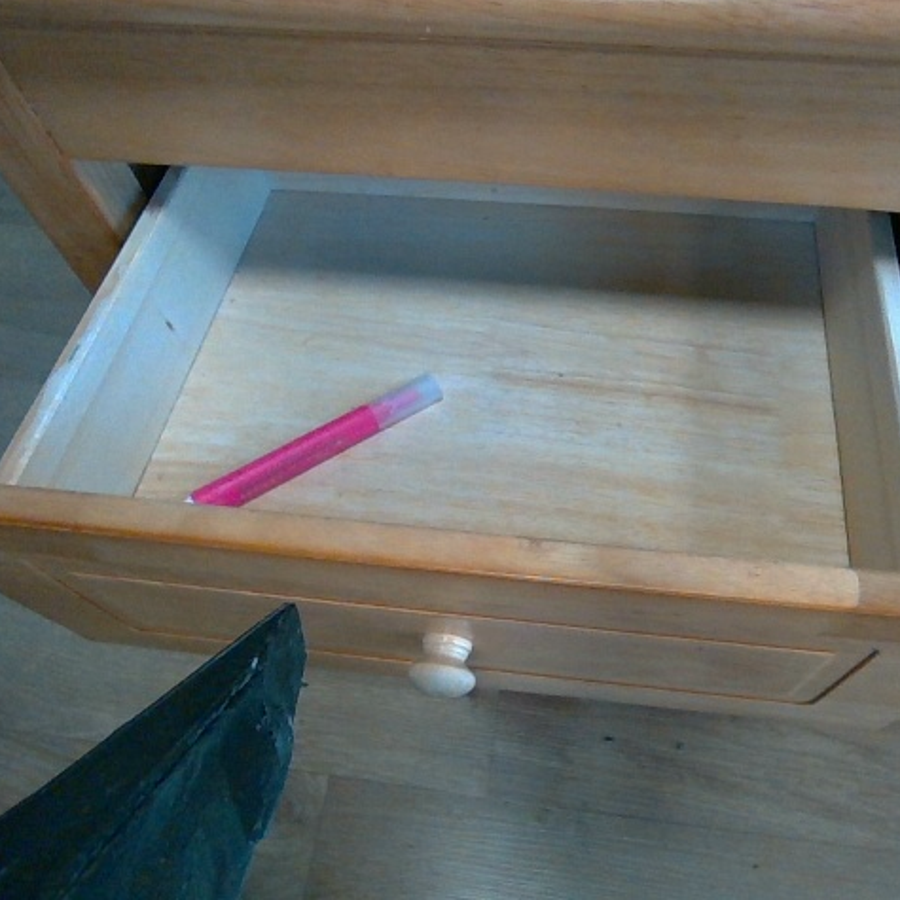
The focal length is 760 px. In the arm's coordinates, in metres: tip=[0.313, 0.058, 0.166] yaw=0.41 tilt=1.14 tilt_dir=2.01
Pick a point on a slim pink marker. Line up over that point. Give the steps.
Slim pink marker: at (319, 440)
Going straight down, the gripper lands at: (580, 853)
Error right in the image ≈ -0.118 m
Error up in the image ≈ 0.169 m
Image right, in the arm's axes = (cos(yaw), sin(yaw)) = (cos(0.41), sin(0.41)) = (0.917, 0.399)
Image up, in the arm's axes = (-sin(yaw), cos(yaw)) = (-0.399, 0.917)
Move = error right · image right + error up · image up = -0.118 · (0.917, 0.399) + 0.169 · (-0.399, 0.917) = (-0.176, 0.108) m
Goal = tip + move = (0.313, 0.058) + (-0.176, 0.108) = (0.137, 0.166) m
Length of the move = √((-0.176)² + 0.108²) = 0.206 m
Lined up before moving (within 0.02 m)? 0.206 ≥ 0.02, so no
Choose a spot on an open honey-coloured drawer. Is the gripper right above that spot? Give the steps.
Open honey-coloured drawer: at (499, 559)
Going straight down, the gripper lands at: (580, 853)
Error right in the image ≈ -0.023 m
Error up in the image ≈ 0.060 m
Image right, in the arm's axes = (cos(yaw), sin(yaw)) = (cos(0.41), sin(0.41)) = (0.917, 0.399)
Image up, in the arm's axes = (-sin(yaw), cos(yaw)) = (-0.399, 0.917)
Move = error right · image right + error up · image up = -0.023 · (0.917, 0.399) + 0.060 · (-0.399, 0.917) = (-0.045, 0.046) m
Goal = tip + move = (0.313, 0.058) + (-0.045, 0.046) = (0.268, 0.104) m
Length of the move = √((-0.045)² + 0.046²) = 0.064 m
Lined up (within 0.02 m)? 0.064 ≥ 0.02, so no
